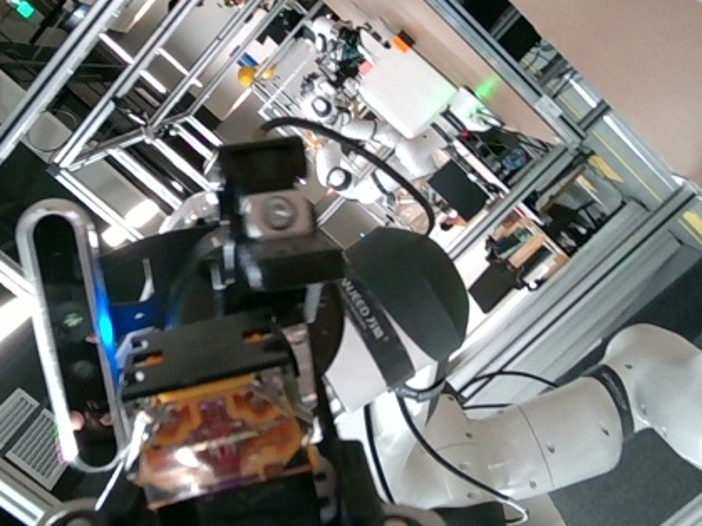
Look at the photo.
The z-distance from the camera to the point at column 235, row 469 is 12.5cm.
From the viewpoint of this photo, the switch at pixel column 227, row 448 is 12.6cm away.
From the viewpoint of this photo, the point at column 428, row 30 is 219.1cm away.
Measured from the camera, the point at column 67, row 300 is 22.0cm away.
